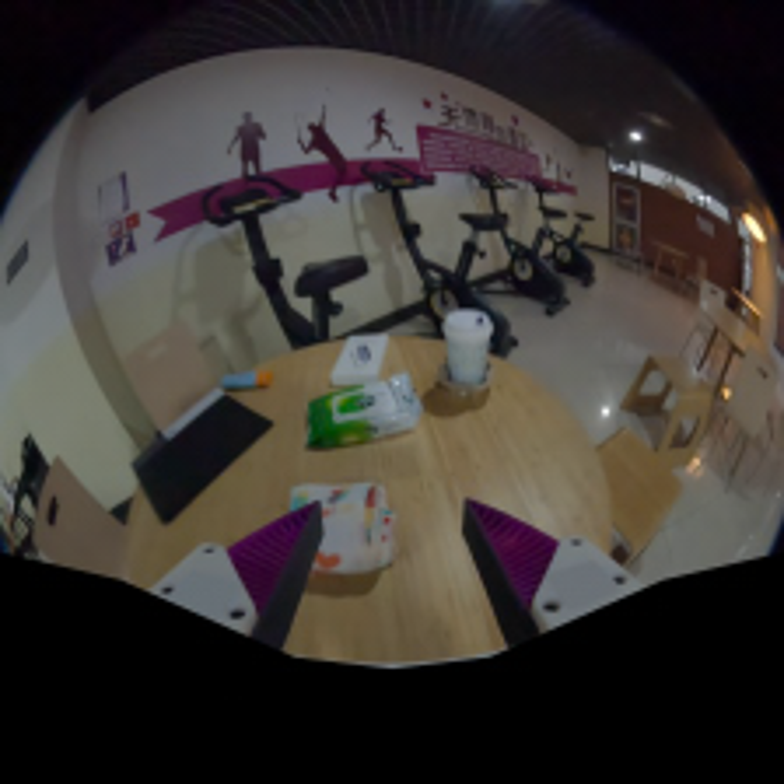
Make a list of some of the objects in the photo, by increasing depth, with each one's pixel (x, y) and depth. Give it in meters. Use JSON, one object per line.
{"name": "patterned cloth pouch", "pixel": [358, 519], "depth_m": 0.339}
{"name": "black laptop", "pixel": [173, 474], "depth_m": 0.483}
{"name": "white plastic cup", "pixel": [467, 334], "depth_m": 0.516}
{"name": "green wet wipes pack", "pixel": [355, 414], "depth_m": 0.536}
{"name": "orange and blue tube", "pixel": [246, 379], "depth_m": 0.723}
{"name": "black exercise bike", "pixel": [316, 281], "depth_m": 1.027}
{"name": "wooden chair", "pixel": [169, 372], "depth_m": 1.100}
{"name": "black exercise bike", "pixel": [446, 288], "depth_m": 2.059}
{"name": "black exercise bike", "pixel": [530, 274], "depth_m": 2.967}
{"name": "black exercise bike", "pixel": [568, 257], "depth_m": 3.675}

